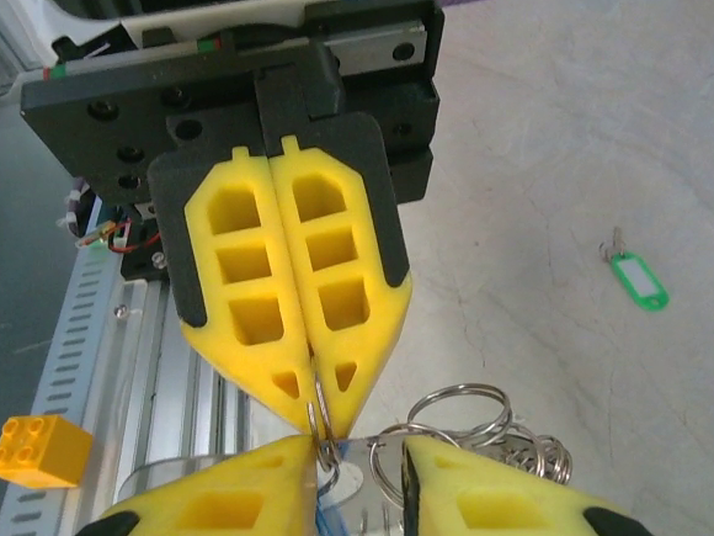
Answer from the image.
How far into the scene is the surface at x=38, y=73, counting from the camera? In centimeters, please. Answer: 60.7
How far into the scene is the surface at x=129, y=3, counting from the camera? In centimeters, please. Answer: 9.5
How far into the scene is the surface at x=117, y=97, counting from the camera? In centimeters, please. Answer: 11.0
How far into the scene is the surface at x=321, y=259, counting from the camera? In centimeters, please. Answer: 10.8
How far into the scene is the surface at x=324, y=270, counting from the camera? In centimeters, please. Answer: 10.3
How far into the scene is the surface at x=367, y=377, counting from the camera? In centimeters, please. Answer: 10.3
